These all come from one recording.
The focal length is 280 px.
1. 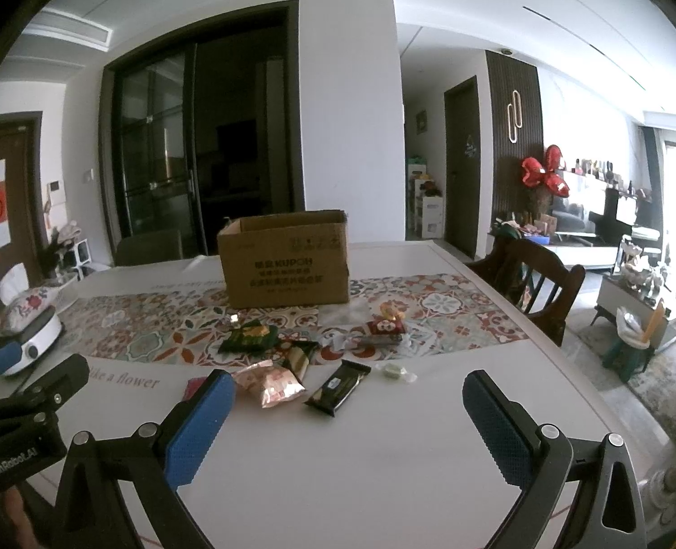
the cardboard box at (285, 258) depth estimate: 47.0cm
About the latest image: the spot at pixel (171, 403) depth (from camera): 27.6cm
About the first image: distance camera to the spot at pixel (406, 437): 23.2cm
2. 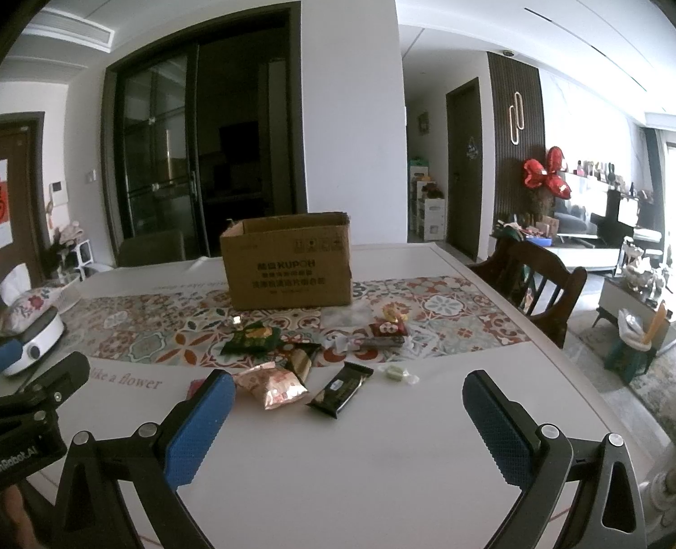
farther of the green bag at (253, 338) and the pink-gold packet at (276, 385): the green bag
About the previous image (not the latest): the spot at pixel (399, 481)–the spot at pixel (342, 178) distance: 153.5cm
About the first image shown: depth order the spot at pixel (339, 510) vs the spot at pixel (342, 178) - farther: the spot at pixel (342, 178)
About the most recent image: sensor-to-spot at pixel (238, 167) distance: 166.1cm
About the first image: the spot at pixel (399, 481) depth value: 18.6cm
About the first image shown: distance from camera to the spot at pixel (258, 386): 27.7cm
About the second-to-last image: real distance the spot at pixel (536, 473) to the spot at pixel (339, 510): 19.2cm
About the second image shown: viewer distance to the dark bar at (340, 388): 29.8cm
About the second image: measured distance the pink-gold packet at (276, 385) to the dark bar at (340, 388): 7.3cm
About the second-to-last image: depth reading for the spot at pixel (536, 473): 4.2cm
